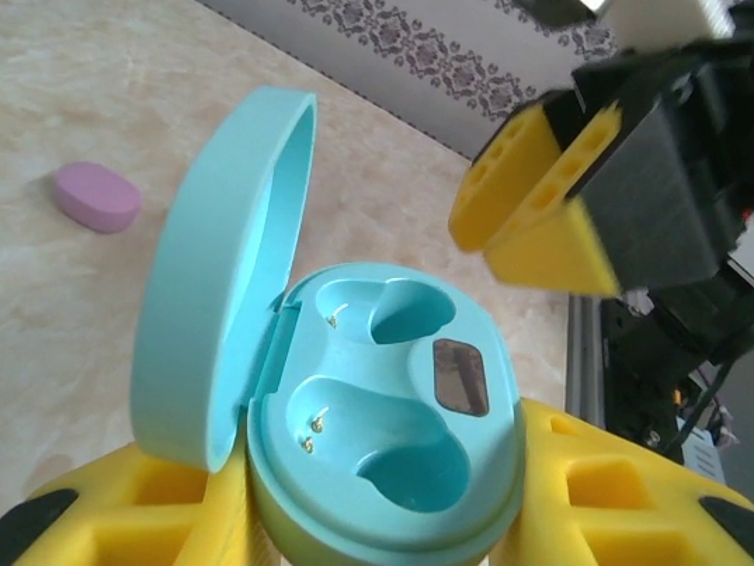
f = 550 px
The camera depth at the small oval pink case at [97, 197] is 38.1 cm.
The small oval pink case at [97, 197] is approximately 6.0 cm in width.
The photo places the charging case at [391, 420] at a depth of 7.7 cm.
